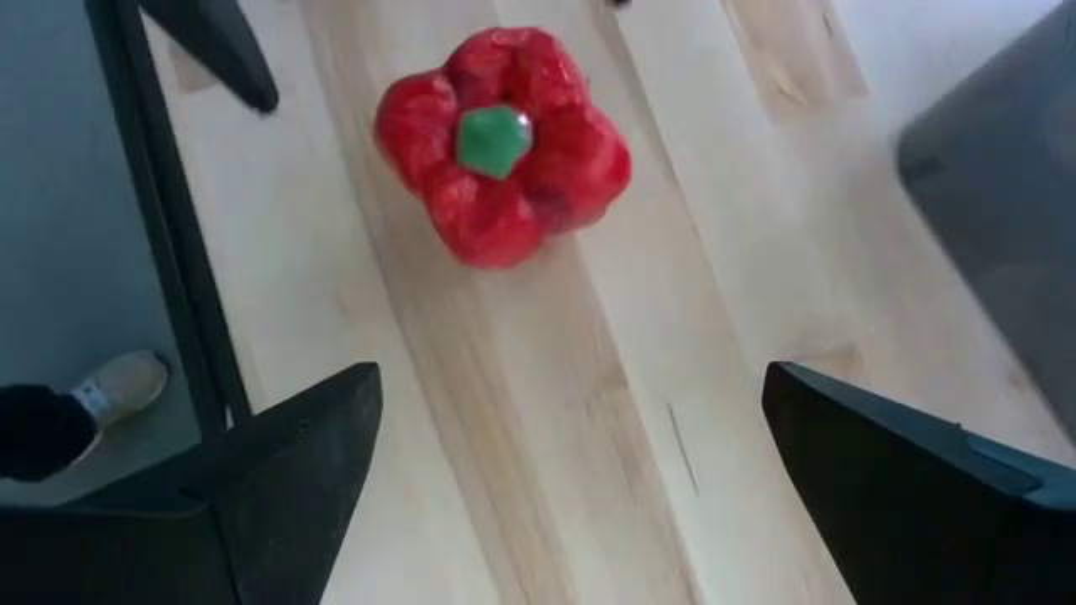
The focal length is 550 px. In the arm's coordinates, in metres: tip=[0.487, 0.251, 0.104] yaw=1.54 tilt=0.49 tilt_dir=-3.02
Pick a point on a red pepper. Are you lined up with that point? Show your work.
Red pepper: pixel (501, 148)
Spot straight below the gripper: (584, 382)
Error right in the picture ≈ -0.023 m
Error up in the picture ≈ 0.066 m
Picture right, in the arm's axes = (cos(yaw), sin(yaw)) = (cos(1.54), sin(1.54)) = (0.031, 1.000)
Picture up, in the arm's axes = (-sin(yaw), cos(yaw)) = (-1.000, 0.031)
Move = error right × picture right + error up × picture up = -0.023 × (0.031, 1.000) + 0.066 × (-1.000, 0.031) = (-0.067, -0.021) m
Goal = tip + move = (0.487, 0.251) + (-0.067, -0.021) = (0.420, 0.230) m
Distance to move = √((-0.067)² + (-0.021)²) = 0.070 m
Lined up (within 0.02 m)? 0.070 ≥ 0.02, so no
